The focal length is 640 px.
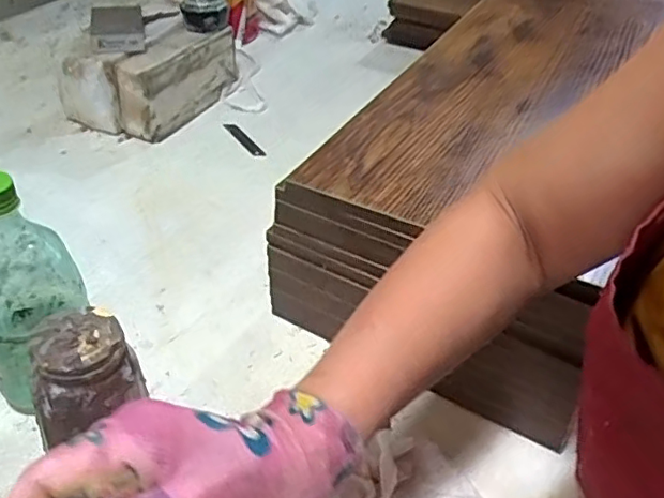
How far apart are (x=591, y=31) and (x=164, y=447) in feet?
2.52

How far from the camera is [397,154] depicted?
0.56m

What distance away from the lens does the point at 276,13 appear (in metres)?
1.19

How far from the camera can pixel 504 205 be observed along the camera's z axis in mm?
365

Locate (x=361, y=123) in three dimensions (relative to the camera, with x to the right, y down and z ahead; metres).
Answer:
(0.026, -0.115, 0.600)

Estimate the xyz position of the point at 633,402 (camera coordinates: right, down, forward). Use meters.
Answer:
(0.107, 0.055, 0.239)

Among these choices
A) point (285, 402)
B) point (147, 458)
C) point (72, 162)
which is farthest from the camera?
point (72, 162)

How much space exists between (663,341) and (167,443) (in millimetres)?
203

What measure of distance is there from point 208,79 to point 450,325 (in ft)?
2.30

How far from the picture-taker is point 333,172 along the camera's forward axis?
0.53 m

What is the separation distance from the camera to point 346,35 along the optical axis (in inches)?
47.30

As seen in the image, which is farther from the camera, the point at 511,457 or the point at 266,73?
the point at 266,73

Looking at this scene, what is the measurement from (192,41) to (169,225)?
0.30m

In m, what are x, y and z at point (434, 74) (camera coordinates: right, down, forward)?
(0.107, -0.185, 0.698)

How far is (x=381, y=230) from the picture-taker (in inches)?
19.79

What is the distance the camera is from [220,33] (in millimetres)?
917

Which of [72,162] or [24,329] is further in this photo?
[72,162]

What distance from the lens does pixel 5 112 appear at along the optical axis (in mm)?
924

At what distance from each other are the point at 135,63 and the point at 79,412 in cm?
55.5

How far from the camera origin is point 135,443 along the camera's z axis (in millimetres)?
225

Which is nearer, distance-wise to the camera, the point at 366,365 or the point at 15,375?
the point at 366,365

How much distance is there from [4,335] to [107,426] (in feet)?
0.90

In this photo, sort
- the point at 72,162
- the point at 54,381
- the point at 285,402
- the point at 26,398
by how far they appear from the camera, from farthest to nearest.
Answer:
1. the point at 72,162
2. the point at 26,398
3. the point at 54,381
4. the point at 285,402
